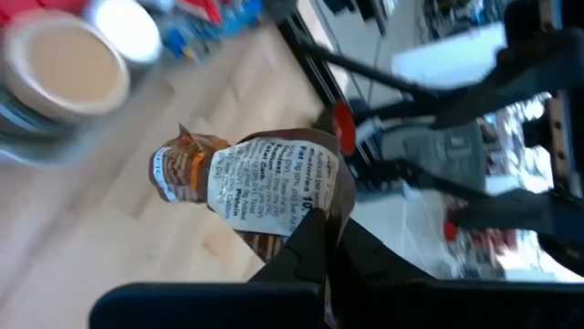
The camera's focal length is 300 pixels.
Depth-wise, of the white nutrition label @ (265,187) and the point at (176,303), the nearer is the point at (176,303).
From where the picture was taken, the point at (546,47) is about 16.7cm away.
The z-distance from the camera to the point at (108,90) is 18.7cm.
In this image, the depth of the point at (223,126) is roughly 42.2cm.
In camera coordinates, the point at (147,150) has a depth of 32.4cm.
The point at (359,247) lies at roughly 7.3cm from the camera.
In camera coordinates, the point at (395,238) has a depth of 367.2cm.
The straight-line distance between the white nutrition label @ (265,187) and the point at (223,126) is 32.0cm.
